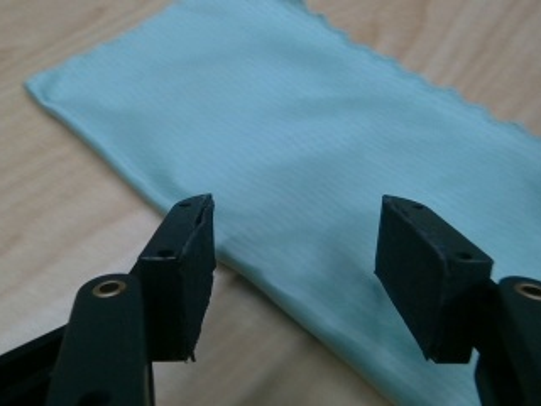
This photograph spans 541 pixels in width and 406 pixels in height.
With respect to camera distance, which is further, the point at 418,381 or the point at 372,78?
the point at 372,78

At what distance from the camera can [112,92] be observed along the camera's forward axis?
0.156m

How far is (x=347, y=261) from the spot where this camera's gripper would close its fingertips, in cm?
2.3

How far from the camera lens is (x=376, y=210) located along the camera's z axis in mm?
132

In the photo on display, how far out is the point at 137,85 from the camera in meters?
0.159

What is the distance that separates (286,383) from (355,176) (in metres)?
0.075

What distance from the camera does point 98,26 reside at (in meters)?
0.178

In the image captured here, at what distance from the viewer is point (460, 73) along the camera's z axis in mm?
170

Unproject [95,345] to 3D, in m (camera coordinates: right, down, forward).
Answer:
(-0.025, 0.021, 0.052)

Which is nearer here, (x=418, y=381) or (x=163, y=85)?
(x=418, y=381)

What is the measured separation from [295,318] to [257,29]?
0.140 meters

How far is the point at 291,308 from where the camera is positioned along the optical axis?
0.113 m

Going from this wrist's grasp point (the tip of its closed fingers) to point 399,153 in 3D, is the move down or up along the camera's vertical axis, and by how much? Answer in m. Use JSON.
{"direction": "up", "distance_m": 0.027}

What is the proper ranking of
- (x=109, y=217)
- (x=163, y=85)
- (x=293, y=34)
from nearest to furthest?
1. (x=109, y=217)
2. (x=163, y=85)
3. (x=293, y=34)

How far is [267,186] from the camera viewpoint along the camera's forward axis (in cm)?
13.5

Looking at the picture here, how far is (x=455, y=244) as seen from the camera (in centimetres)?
7.4

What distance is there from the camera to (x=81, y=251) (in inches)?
4.74

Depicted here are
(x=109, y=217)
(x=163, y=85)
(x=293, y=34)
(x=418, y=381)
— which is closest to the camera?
(x=418, y=381)

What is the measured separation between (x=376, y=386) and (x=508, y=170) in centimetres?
9.8

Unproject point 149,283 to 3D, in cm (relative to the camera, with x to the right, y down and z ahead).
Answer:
(-2.3, 1.5, 6.8)

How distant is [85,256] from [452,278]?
0.108 metres

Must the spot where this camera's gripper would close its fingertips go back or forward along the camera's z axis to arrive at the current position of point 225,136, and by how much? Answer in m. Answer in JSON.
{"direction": "forward", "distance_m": 0.033}

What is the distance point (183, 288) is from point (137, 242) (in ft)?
0.202

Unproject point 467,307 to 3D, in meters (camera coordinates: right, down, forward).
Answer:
(0.037, 0.020, 0.069)

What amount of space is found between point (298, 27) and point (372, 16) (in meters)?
0.041

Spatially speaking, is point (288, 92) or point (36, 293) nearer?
point (36, 293)

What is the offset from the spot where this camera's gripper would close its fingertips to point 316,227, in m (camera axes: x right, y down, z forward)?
(0.010, 0.001, 0.014)
